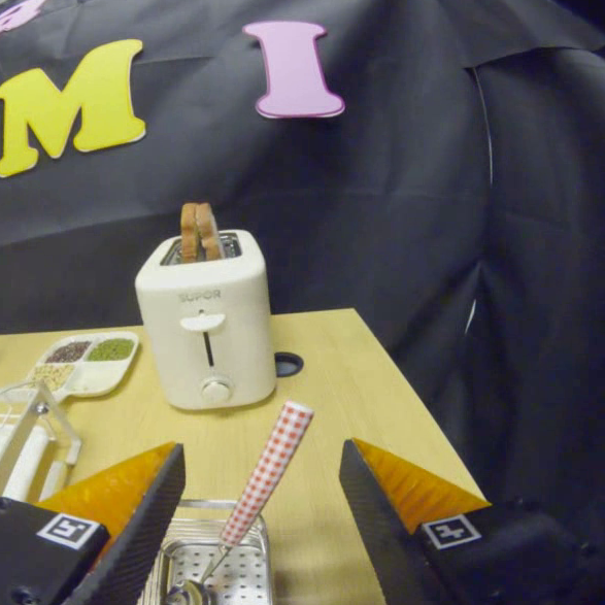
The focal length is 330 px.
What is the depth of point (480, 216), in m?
0.604
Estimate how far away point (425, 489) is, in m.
0.092
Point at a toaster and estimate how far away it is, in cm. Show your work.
Location: (205, 310)
Opposite edges: (146, 329), (270, 313)
Size in the image = sqrt((270 - 146)^2 + (329 - 313)^2) = 125 px
Actual size: about 12.0 cm
Depth = focal length * actual size / size in the image = 330 * 12.0 / 125 = 31.7 cm
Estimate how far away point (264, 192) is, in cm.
55.4
